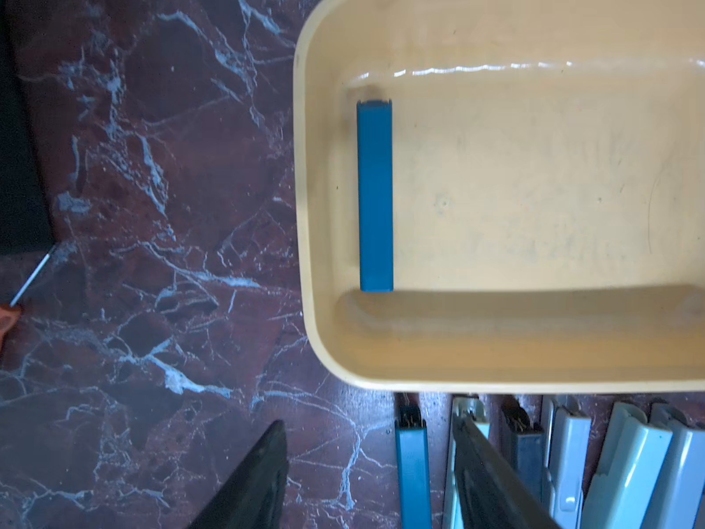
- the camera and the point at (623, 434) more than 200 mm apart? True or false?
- True.
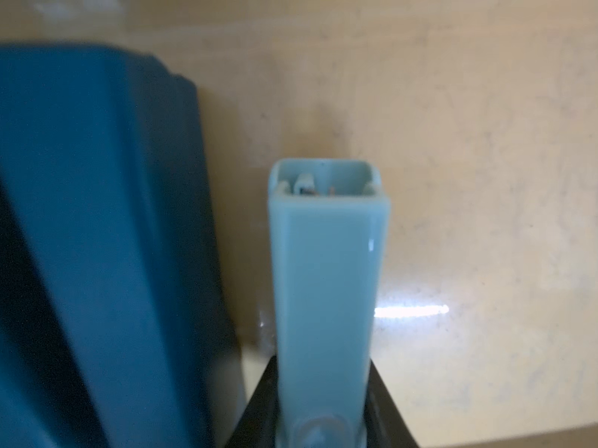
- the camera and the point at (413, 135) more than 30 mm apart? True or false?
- True.
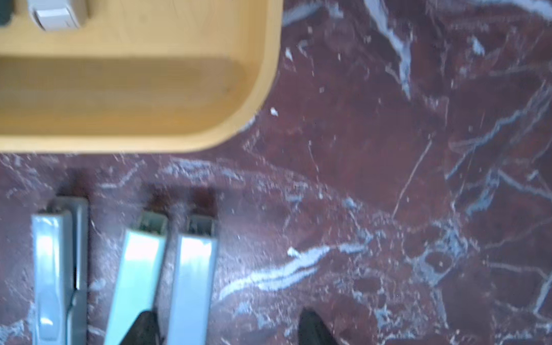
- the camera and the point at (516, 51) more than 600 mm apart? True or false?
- False.
